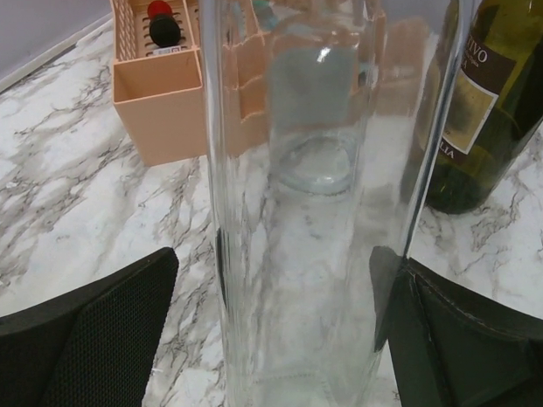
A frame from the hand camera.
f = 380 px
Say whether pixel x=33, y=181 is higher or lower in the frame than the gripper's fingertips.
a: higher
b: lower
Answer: a
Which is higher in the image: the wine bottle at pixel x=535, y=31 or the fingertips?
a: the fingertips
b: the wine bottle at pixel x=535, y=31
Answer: b
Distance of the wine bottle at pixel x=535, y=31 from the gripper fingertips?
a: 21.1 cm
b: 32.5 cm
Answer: a
